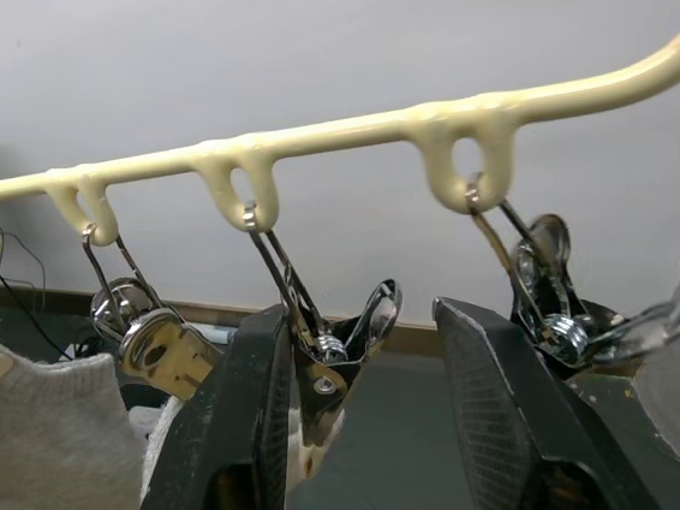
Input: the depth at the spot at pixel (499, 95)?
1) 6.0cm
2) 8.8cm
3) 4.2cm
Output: 2)
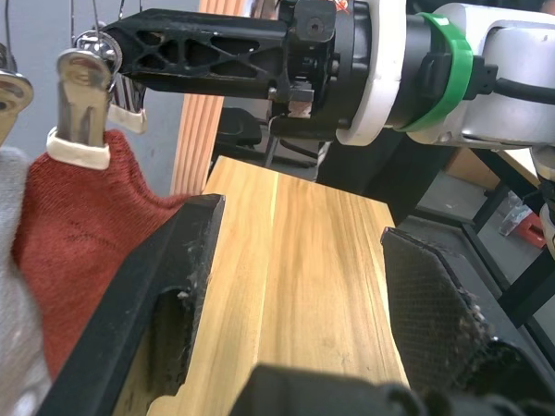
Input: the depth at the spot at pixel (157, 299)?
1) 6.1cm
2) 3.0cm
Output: 1)
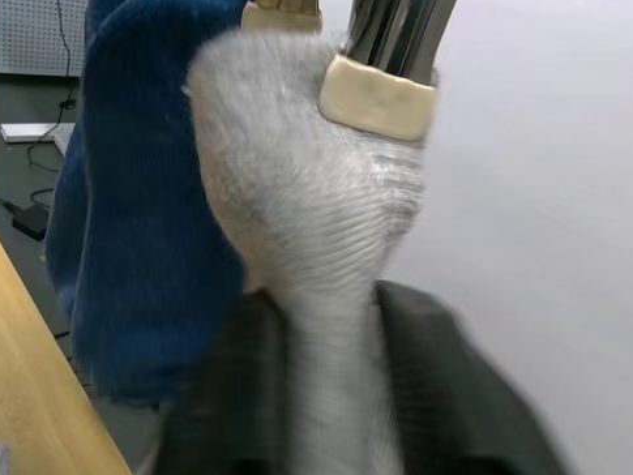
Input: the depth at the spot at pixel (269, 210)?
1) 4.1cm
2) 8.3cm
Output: 2)
